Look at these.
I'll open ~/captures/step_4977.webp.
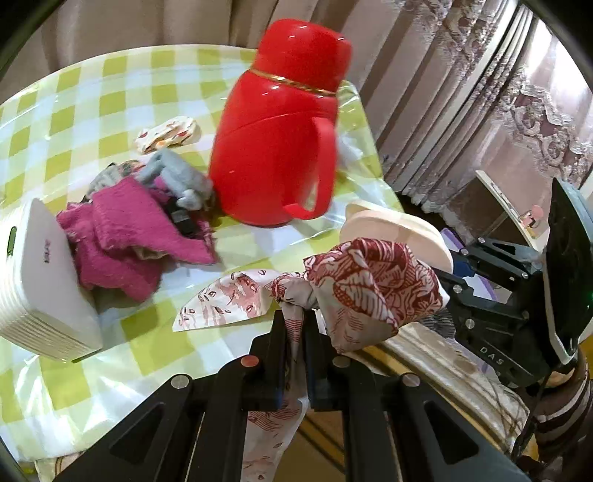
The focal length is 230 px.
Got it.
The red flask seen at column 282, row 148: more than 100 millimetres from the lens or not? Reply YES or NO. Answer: YES.
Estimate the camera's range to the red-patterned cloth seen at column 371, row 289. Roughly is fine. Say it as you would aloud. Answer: Eighty-three millimetres.
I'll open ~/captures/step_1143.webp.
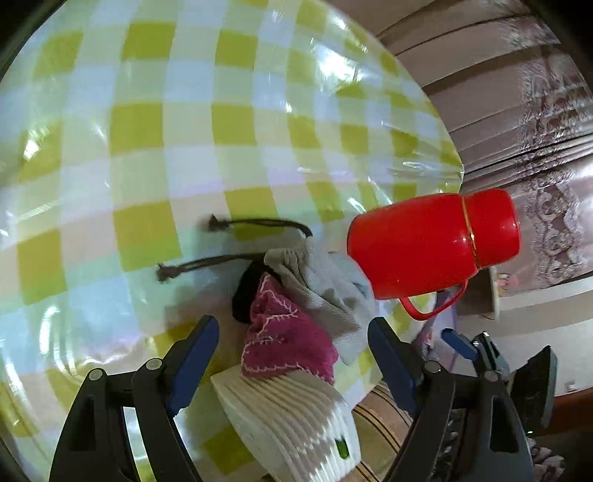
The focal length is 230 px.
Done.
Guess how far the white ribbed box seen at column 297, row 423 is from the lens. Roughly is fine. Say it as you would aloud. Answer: Ninety-nine millimetres.
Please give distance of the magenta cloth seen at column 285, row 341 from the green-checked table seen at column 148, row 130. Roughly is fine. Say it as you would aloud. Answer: Two hundred twenty-six millimetres.
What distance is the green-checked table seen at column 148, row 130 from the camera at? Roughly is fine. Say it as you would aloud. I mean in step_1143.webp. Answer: One hundred sixty-three millimetres.
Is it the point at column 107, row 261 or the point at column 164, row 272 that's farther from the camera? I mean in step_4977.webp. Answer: The point at column 164, row 272.
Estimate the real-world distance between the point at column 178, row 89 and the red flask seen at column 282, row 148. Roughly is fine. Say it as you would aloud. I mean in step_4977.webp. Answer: Three hundred sixty-six millimetres.
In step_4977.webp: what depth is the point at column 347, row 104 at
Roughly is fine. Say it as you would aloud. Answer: Three hundred sixty-two millimetres.
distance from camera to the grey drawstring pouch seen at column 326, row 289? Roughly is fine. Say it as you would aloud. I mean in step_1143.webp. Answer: One hundred ninety millimetres.
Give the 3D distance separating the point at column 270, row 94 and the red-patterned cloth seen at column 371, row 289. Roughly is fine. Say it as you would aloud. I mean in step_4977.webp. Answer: One hundred seventy-six millimetres.
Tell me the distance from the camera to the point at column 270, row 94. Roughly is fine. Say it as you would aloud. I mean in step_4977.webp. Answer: One hundred sixty millimetres.
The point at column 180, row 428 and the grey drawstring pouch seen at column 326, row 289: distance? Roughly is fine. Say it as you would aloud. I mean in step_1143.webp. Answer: One hundred eighty-two millimetres.
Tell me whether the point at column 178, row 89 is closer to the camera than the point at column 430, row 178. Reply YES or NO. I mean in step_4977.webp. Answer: YES.
